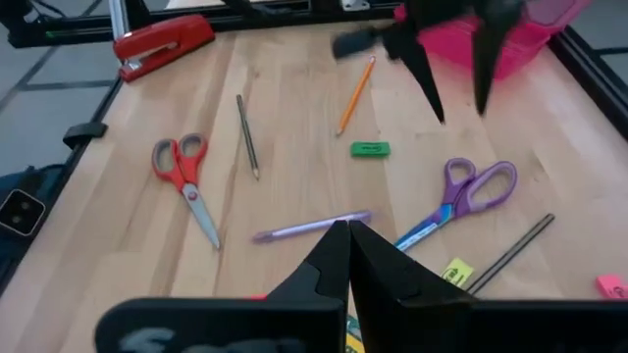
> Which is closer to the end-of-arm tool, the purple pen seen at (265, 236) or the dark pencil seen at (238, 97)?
The purple pen.
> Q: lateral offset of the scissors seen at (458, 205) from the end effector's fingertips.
5.7 inches right.
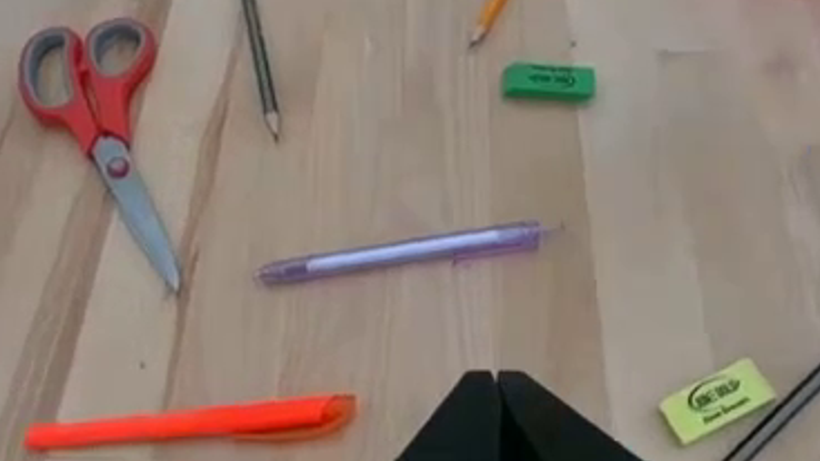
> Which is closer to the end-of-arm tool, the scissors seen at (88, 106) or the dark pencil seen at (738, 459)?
The dark pencil.
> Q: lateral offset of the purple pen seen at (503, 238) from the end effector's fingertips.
1.1 inches right.
